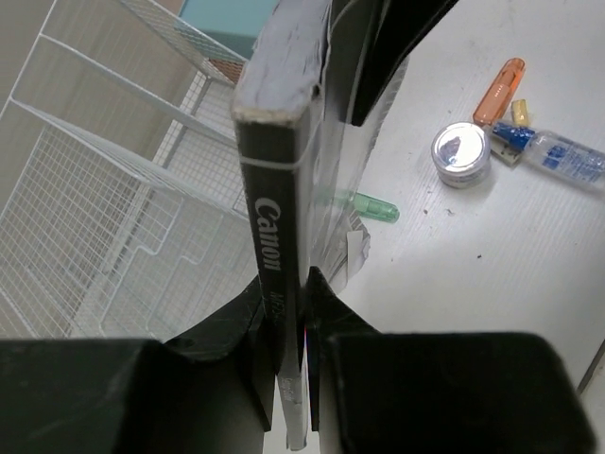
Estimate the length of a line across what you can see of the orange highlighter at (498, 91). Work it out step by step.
Actual size ~ 2.8 cm
Endpoints: (490, 86), (511, 99)
Apparent size = sqrt((511 - 490)**2 + (99 - 86)**2) = 25 px
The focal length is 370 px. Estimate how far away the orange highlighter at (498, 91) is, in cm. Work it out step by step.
Depth = focal length * actual size / apparent size = 370 * 2.8 / 25 = 41.4 cm
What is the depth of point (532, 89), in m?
0.420
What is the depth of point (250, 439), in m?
0.081
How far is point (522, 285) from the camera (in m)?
0.386
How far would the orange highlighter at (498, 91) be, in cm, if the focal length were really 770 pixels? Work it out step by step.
Depth = focal length * actual size / apparent size = 770 * 2.8 / 25 = 86.2 cm
